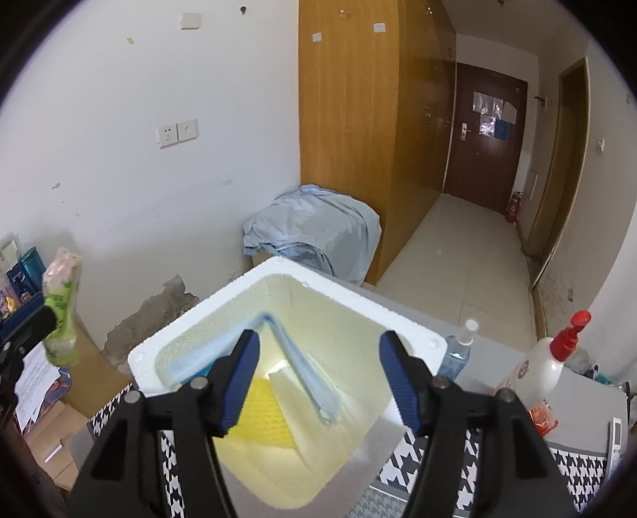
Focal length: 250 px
Q: the depth at the spot at x=354, y=383?
A: Around 0.2 metres.
Q: how far away is the spot at x=413, y=169 from the camera in this shot
A: Around 1.5 metres.
Q: what depth is the spot at x=274, y=216 at
A: Around 1.2 metres.
Q: Which of the spot at x=389, y=242 and the spot at x=460, y=189 is at the greater distance from the camera?
A: The spot at x=460, y=189.
